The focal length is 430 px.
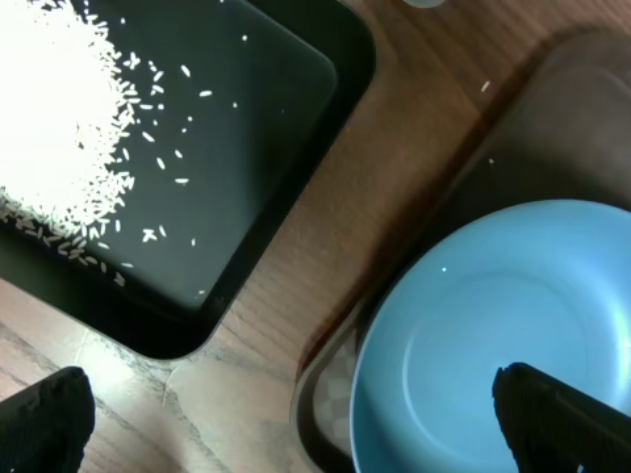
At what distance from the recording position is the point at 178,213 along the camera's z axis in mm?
226

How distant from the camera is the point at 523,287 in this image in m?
0.26

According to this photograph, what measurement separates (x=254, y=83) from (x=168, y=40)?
0.05 m

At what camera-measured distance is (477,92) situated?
9.72 inches

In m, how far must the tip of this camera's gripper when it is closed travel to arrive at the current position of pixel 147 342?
0.13

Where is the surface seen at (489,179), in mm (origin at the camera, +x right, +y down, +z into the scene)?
(99, -33, 251)

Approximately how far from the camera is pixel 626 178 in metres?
0.26

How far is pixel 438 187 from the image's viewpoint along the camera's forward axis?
0.25 meters

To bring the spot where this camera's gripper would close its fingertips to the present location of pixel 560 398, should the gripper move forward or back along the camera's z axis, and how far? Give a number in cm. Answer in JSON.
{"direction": "back", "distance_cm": 2.0}

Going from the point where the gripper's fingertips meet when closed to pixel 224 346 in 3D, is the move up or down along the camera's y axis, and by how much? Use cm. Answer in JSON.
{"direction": "down", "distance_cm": 2.8}

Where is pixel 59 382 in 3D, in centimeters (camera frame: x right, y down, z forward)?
(-5.2, 3.0, 8.3)

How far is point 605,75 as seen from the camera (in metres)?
0.25

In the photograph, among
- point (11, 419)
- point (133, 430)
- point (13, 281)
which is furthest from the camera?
point (133, 430)

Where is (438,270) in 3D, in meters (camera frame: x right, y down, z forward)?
(0.068, 0.019, 0.243)

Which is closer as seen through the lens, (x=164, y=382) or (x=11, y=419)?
(x=11, y=419)

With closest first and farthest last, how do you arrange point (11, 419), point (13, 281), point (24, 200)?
point (11, 419) < point (13, 281) < point (24, 200)

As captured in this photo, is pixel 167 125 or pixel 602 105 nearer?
pixel 167 125

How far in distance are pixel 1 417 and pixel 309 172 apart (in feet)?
0.57

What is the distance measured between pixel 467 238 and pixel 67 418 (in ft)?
0.63

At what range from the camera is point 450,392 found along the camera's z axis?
258 millimetres

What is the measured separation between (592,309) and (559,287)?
0.03 m

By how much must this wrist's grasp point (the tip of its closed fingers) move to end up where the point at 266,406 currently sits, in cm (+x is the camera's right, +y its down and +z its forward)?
(-2.3, 6.5, 15.1)

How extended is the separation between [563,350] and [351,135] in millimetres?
182

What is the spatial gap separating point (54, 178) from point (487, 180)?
0.24m

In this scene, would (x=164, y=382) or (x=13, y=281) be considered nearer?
(x=13, y=281)

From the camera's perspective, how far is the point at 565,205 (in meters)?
0.20

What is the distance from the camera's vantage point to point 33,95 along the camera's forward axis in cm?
21.0
